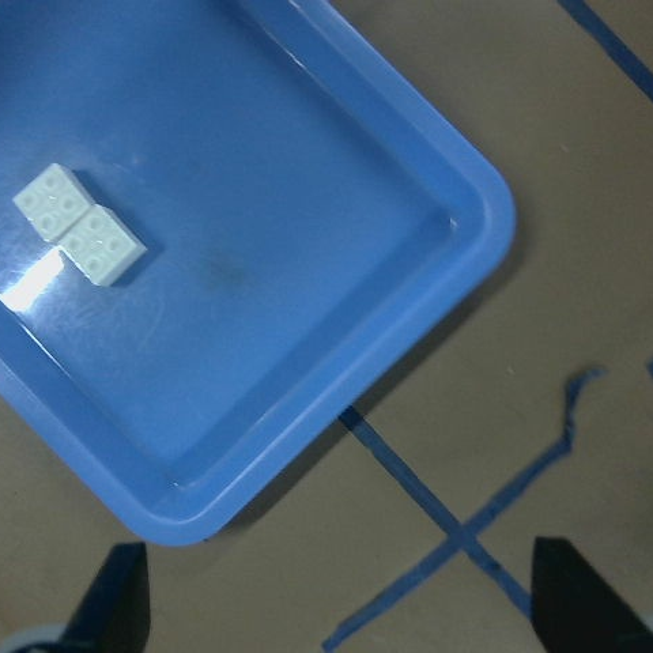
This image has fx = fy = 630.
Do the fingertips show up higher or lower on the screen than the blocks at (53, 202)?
lower

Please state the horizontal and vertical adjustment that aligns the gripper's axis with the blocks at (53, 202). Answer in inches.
5.6 in to the left and 4.1 in up

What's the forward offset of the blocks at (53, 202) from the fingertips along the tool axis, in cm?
approx. 19.9 cm

